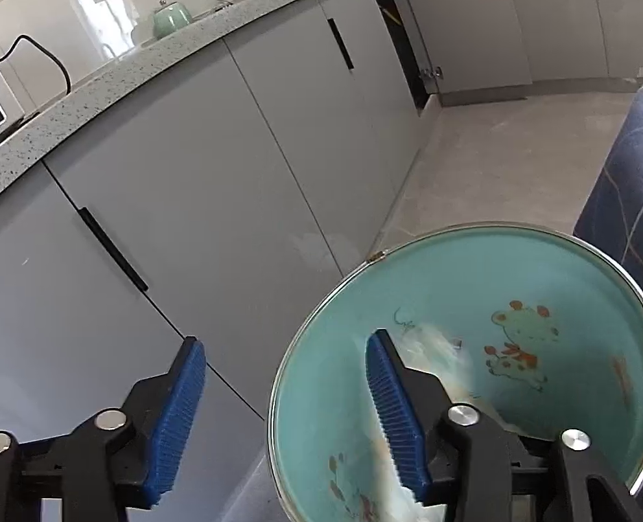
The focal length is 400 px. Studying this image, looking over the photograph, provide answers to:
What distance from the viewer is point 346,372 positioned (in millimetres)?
279

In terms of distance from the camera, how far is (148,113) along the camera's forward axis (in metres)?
0.515

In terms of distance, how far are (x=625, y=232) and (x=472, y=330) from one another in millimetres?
150

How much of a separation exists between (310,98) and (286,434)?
2.602ft

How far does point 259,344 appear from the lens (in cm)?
75.2

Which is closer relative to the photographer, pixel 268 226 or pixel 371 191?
pixel 268 226

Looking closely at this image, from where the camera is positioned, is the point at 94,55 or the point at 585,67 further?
the point at 585,67

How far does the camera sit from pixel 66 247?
1.412 feet

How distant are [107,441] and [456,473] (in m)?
0.068

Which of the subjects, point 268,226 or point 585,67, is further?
point 585,67

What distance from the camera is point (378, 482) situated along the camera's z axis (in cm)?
28.9

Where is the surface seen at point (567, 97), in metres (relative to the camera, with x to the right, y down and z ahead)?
(1.127, -0.707, 1.446)

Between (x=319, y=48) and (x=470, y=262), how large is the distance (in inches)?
31.26

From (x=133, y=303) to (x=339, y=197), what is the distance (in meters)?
0.588

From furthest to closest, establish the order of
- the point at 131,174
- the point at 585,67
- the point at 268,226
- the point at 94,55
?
the point at 585,67, the point at 94,55, the point at 268,226, the point at 131,174

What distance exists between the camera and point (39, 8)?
751 mm

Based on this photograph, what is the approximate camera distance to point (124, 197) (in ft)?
1.630

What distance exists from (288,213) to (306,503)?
2.189 feet

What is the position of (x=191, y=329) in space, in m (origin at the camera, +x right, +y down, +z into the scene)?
(-0.206, 0.112, 0.612)

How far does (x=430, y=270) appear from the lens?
286 millimetres

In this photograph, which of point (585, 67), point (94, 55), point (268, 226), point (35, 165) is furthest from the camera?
point (585, 67)

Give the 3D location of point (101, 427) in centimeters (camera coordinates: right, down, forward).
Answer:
(-4.4, 3.5, 6.8)

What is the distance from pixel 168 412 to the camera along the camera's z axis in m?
0.081
